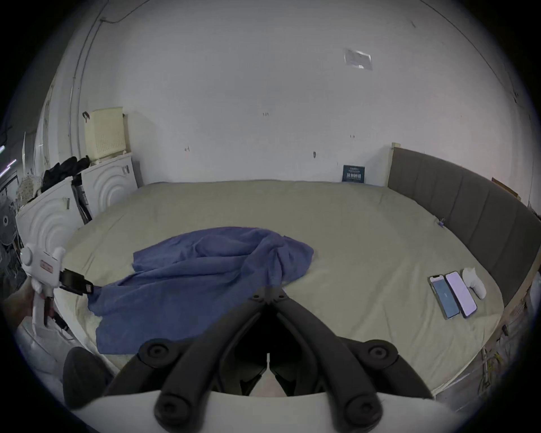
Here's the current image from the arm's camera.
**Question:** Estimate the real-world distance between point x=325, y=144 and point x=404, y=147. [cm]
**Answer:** Looks like 69.6 centimeters.

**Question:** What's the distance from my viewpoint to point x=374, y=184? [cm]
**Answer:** The camera is 107.9 centimeters from point x=374, y=184.

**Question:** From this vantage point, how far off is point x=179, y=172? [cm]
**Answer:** Somewhere near 119.7 centimeters.

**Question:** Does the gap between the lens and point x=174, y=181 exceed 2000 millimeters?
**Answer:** No

